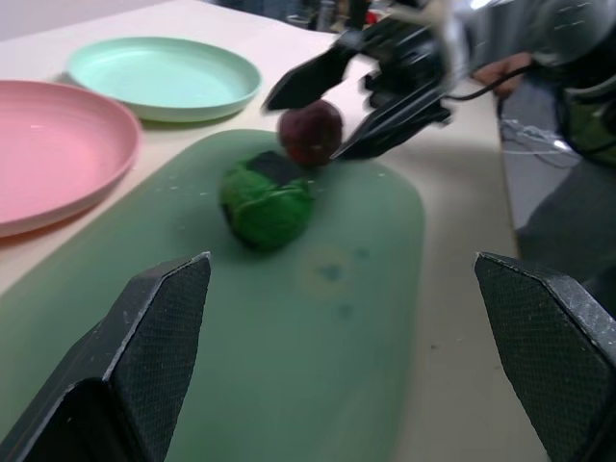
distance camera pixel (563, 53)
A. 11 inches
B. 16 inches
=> A. 11 inches
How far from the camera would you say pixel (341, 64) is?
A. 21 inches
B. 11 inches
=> B. 11 inches
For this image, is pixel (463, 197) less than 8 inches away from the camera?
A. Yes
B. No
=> B. No
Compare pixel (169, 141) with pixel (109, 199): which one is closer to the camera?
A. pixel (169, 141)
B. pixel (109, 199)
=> B. pixel (109, 199)
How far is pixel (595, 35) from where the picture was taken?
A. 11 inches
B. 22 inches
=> A. 11 inches
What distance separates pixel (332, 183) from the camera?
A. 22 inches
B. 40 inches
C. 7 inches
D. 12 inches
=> D. 12 inches
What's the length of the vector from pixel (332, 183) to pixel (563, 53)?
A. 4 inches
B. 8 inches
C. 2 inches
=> B. 8 inches
